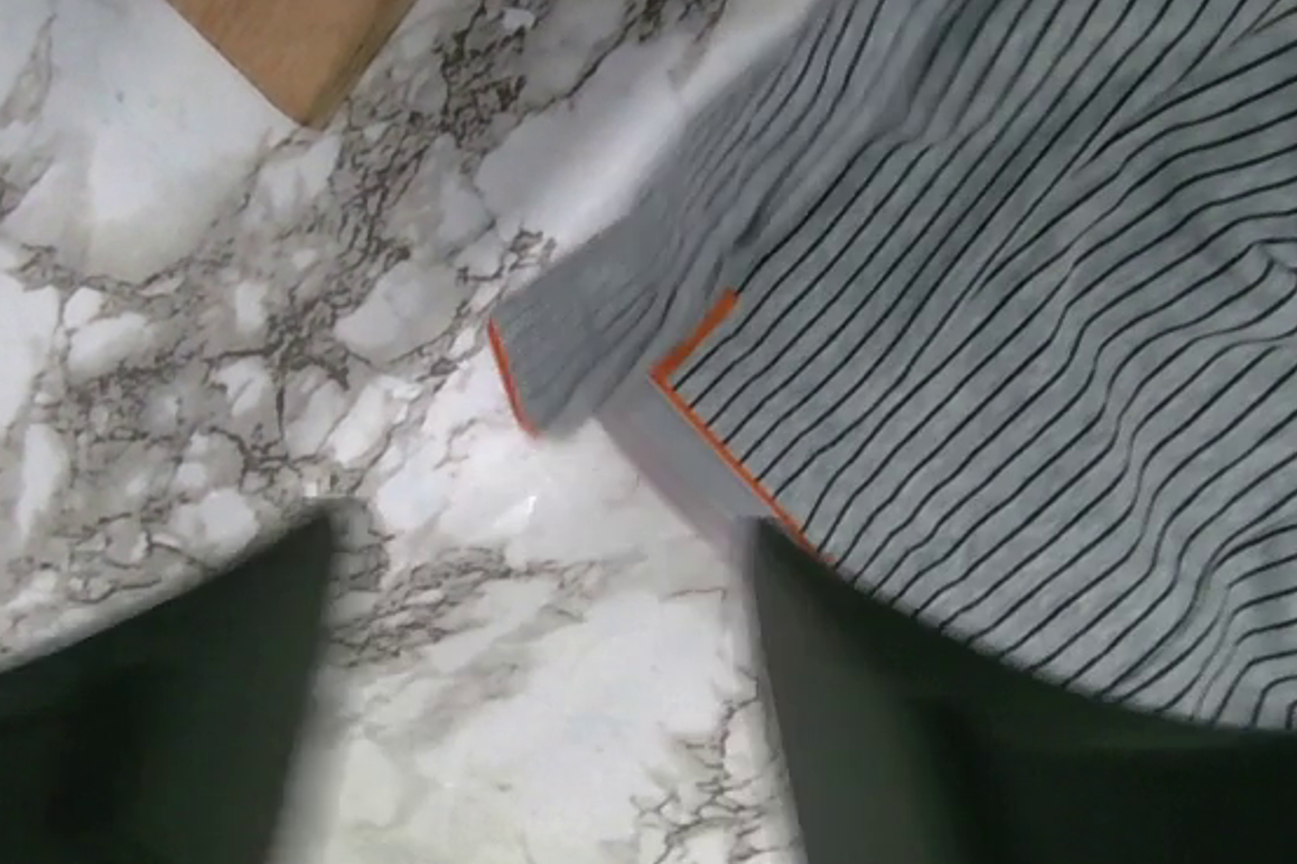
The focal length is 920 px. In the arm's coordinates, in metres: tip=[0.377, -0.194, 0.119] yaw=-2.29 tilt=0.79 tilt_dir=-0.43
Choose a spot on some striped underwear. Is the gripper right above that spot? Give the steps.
Striped underwear: pixel (989, 235)
Spot straight below the gripper: (649, 448)
Error right in the picture ≈ 0.082 m
Error up in the picture ≈ 0.054 m
Picture right, in the arm's axes = (cos(yaw), sin(yaw)) = (cos(-2.29), sin(-2.29)) = (-0.659, -0.752)
Picture up, in the arm's axes = (-sin(yaw), cos(yaw)) = (0.752, -0.659)
Move = error right × picture right + error up × picture up = 0.082 × (-0.659, -0.752) + 0.054 × (0.752, -0.659) = (-0.013, -0.097) m
Goal = tip + move = (0.377, -0.194) + (-0.013, -0.097) = (0.364, -0.291) m
Length of the move = √((-0.013)² + (-0.097)²) = 0.098 m
Lined up (within 0.02 m)? 0.098 ≥ 0.02, so no
